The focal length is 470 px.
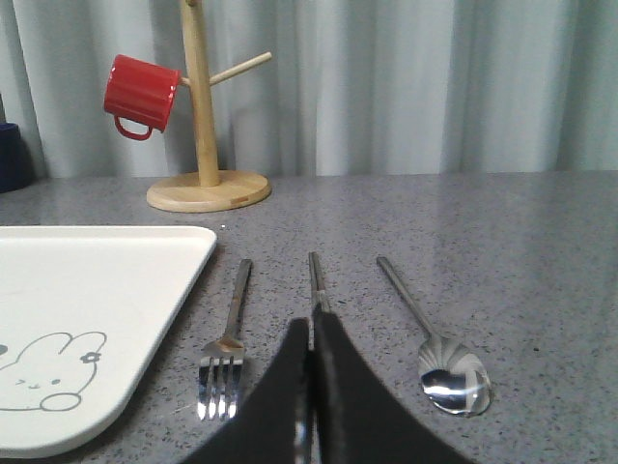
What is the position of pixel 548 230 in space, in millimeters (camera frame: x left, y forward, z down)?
(-234, 462, 9)

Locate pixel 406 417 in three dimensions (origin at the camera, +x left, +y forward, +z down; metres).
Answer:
(-0.015, 0.072, 0.029)

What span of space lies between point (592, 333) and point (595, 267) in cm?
10.6

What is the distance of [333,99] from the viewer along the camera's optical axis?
628 mm

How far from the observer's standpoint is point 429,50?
61.0 cm

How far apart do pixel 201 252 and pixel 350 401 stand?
0.359 metres

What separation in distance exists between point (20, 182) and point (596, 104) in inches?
30.28

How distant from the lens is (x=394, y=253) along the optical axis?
419 mm

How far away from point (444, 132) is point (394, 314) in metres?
0.391

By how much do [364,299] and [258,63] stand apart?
1.096 ft

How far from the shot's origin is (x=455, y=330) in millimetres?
308

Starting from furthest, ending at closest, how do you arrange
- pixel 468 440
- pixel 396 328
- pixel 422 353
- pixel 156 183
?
pixel 156 183 > pixel 396 328 > pixel 422 353 > pixel 468 440

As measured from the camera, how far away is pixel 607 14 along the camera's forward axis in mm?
595

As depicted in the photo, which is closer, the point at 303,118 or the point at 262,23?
the point at 262,23

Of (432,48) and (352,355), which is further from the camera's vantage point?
(432,48)

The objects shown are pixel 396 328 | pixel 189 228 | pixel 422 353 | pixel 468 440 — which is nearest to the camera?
pixel 468 440

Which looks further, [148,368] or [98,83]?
[98,83]

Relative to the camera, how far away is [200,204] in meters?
0.529

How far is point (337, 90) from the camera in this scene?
0.624 metres

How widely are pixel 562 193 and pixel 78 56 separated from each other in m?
0.643

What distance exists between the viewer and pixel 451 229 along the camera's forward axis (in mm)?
470

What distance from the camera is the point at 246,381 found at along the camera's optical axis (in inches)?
10.45

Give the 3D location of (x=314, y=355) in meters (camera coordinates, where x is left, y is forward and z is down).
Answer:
(-0.002, 0.094, 0.026)
